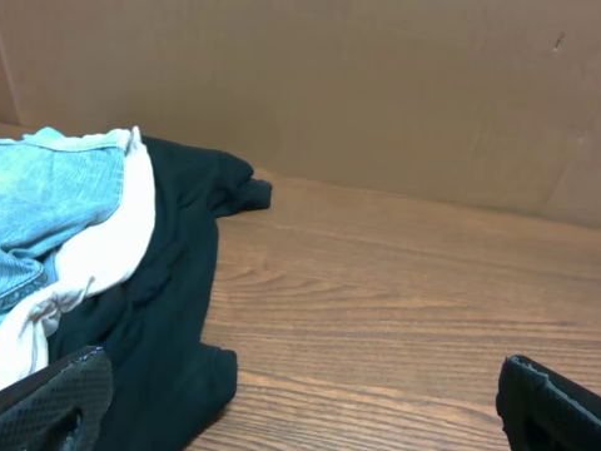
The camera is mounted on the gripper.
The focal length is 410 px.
Right or left: which way to slide the gripper toward the denim at pixel <4, 194>?
A. left
B. right
A
In the direction the gripper is pointing, how far off is the denim at pixel <4, 194>?
A. 9.8 inches
B. 5.2 inches
A
